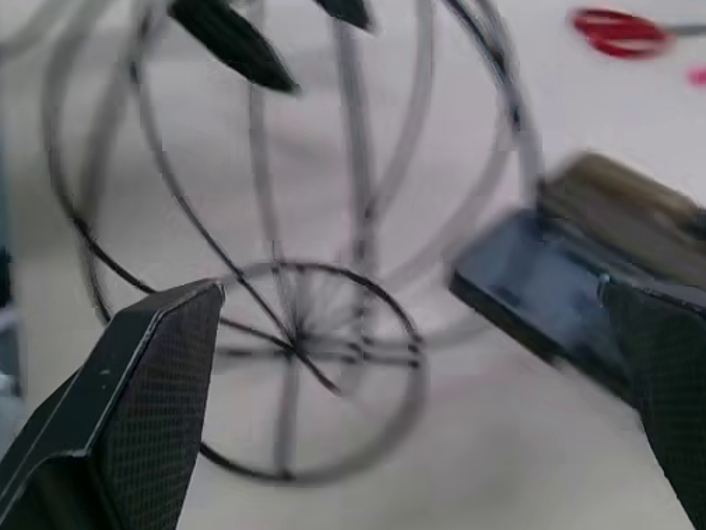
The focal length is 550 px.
Question: Tell me the distance from the viewpoint to the point at 35,326. Report lengths in centimeters. Just the number.
Answer: 27.4

Question: I'd like the distance from the camera to the point at 688,424. Report lengths in centimeters. Just the number.
Answer: 7.9

Question: what depth is the point at 334,304 at
Report lengths in centimeters. Just the number.
Answer: 30.0

Question: Please tell me the depth of the point at 150,351 as seen from the camera. Report lengths in centimeters. Just the number.
Answer: 6.8

Question: Pick the nearer of the point at 6,167 and the point at 17,267.
Answer: point at 17,267

Question: What is the depth value of the point at 701,239? Report lengths in centimeters. Just the number.
Answer: 34.6

Question: Not the pixel distance, the real one: how far is the point at 701,239 from the point at 334,304? Report lengths in centimeters. Just the number.
Answer: 23.3

